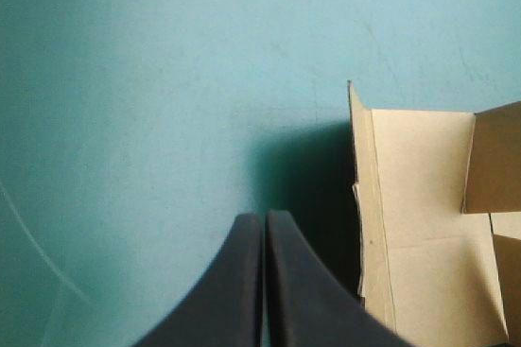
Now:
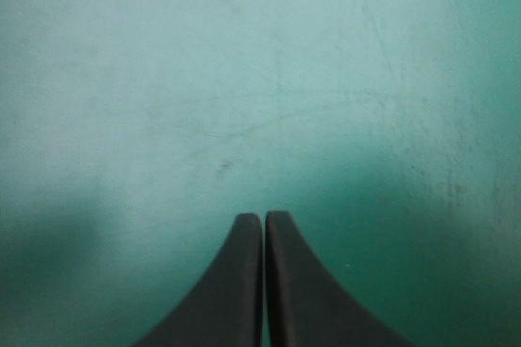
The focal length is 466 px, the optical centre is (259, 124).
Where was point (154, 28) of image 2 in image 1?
[232, 65]
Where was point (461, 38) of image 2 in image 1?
[468, 74]
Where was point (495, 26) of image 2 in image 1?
[501, 65]
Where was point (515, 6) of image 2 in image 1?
out of view
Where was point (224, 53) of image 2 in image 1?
[277, 81]
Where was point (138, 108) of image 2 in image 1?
[221, 112]
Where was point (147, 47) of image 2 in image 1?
[227, 76]
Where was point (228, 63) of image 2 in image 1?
[279, 87]
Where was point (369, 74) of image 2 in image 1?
[386, 98]
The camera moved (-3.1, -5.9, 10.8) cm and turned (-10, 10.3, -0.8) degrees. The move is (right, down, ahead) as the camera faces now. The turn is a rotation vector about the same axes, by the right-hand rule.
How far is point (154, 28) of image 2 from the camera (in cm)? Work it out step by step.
Match in image 1: (232, 65)
Lens distortion: small
Corrected for the turn = (232, 65) rotated by (10, -10.3, 0.8) degrees = (145, -25)
Disparity in y = -25 - 28 = -53 px
Pixels from centre = -25 - 124 = -149 px
Depth = (focal length * move down - pixels from centre * move ahead) / disparity = (466 * (-5.9) - (-149) * 10.8) / (-53) = (-2749.4 - (-1609.2)) / (-53) = -1140.2 / (-53) = 21.5 cm
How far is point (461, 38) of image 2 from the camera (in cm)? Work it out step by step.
Match in image 1: (468, 74)
Lens distortion: small
Corrected for the turn = (468, 74) rotated by (10, -10.3, 0.8) degrees = (380, -3)
Disparity in x = 380 - 461 = -81 px
Pixels from centre = 380 - 259 = 121 px
Depth = (focal length * move right - pixels from centre * move ahead) / disparity = (466 * (-3.1) - 121 * 10.8) / (-81) = (-1444.6 - 1306.8) / (-81) = -2751.4 / (-81) = 34.0 cm
